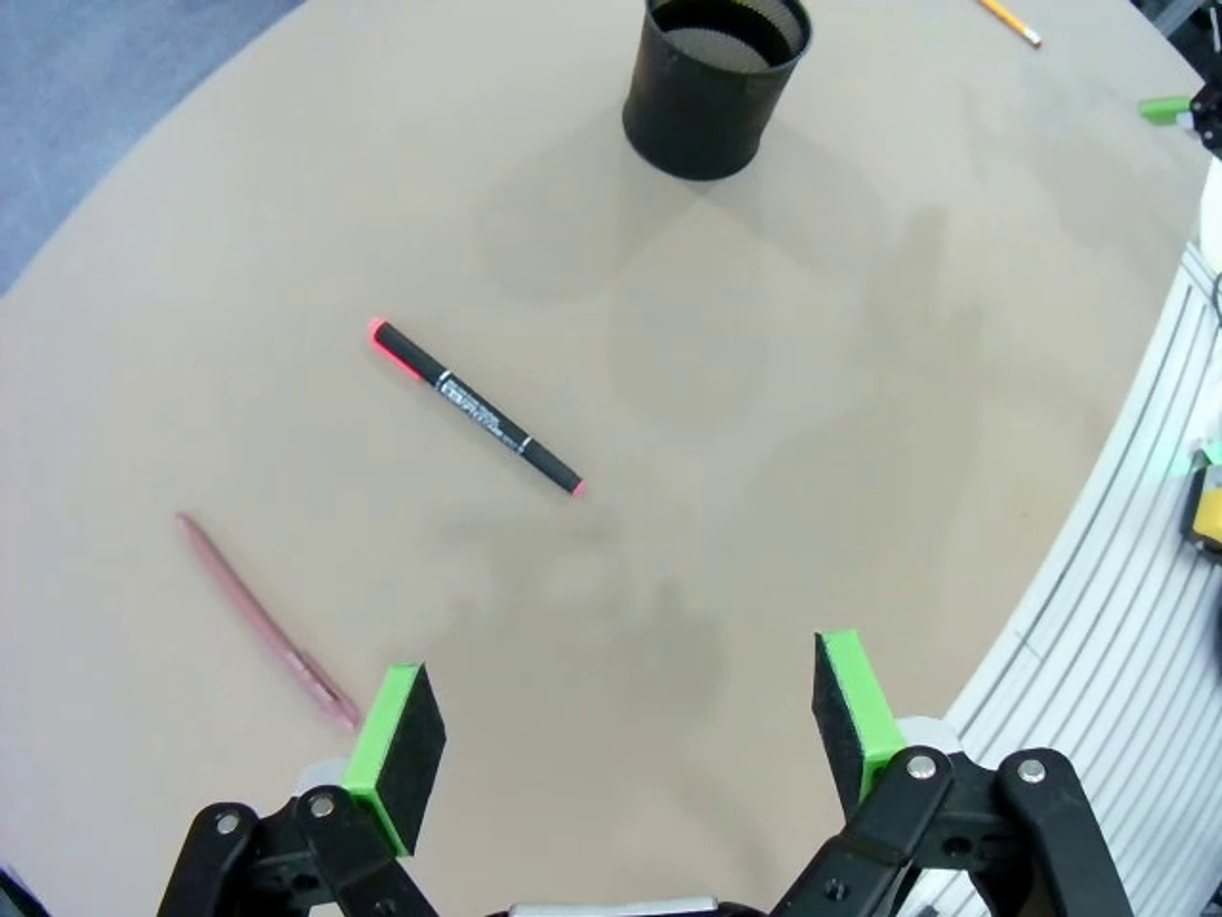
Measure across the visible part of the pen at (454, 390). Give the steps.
Real span ≈ 13.7 cm
Opposite edges: (370, 326), (583, 488)
Apparent span = √((583 - 370)² + (488 - 326)²) = 268 px
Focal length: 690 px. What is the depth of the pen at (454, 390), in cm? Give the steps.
Distance from the camera = focal length · real span / apparent span = 690 · 13.7 / 268 = 35.3 cm
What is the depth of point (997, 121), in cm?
40.0
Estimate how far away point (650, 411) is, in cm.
34.7
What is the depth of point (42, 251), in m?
0.330
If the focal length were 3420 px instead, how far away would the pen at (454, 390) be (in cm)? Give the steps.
Distance from the camera = focal length · real span / apparent span = 3420 · 13.7 / 268 = 174.8 cm
